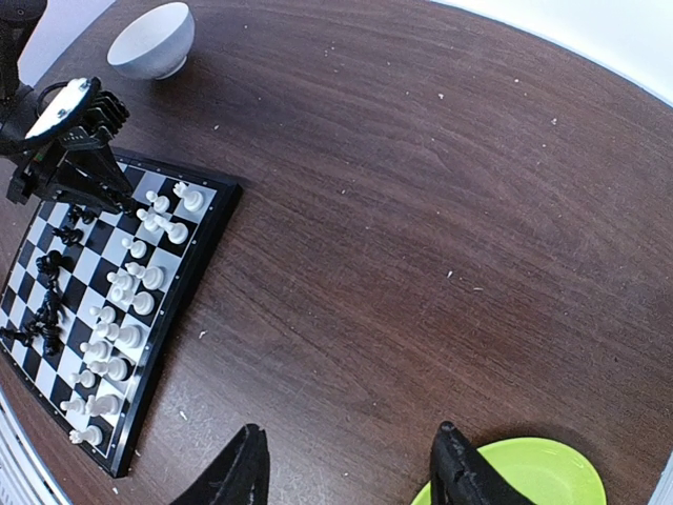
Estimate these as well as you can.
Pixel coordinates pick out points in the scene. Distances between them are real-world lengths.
Pixel (443, 57) and pixel (648, 197): distance?
=> 24.8 centimetres
closest to cam between pixel (48, 234) and pixel (598, 194)?
=> Pixel (598, 194)
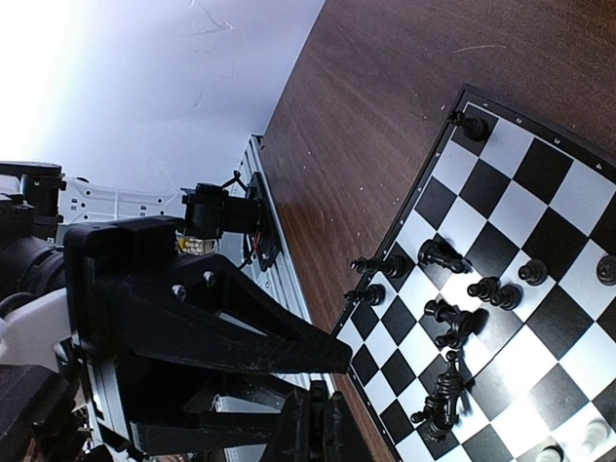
Pixel (56, 137) and pixel (113, 52): distance?
=> 24.9 centimetres
closest to cam between pixel (258, 224) and pixel (258, 352)?
=> Pixel (258, 352)
